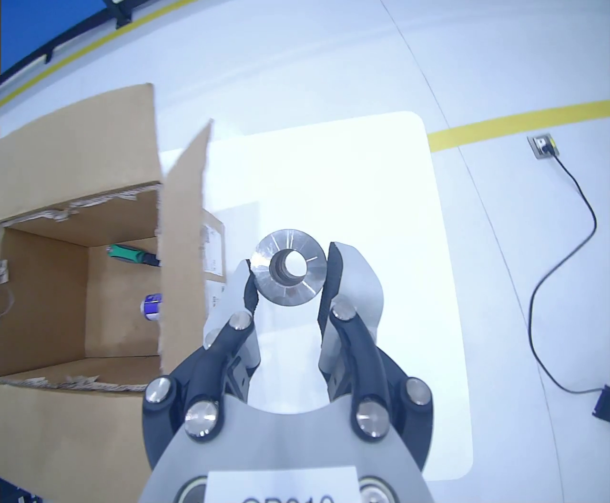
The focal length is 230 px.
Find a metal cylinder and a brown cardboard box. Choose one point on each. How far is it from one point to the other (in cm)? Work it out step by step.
Metal cylinder: pixel (280, 285), depth: about 10.9 cm
Brown cardboard box: pixel (81, 187), depth: about 27.8 cm
Gap in the image plane: about 27.8 cm
Depth gap = 27.8 - 10.9 = 16.9 cm
Total distance = sqrt(gap in the image plane^2 + depth gap^2) = sqrt(27.8^2 + 16.9^2) = 32.5 cm
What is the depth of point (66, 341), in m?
0.393
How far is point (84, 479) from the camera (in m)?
0.215
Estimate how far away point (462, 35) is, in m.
1.097
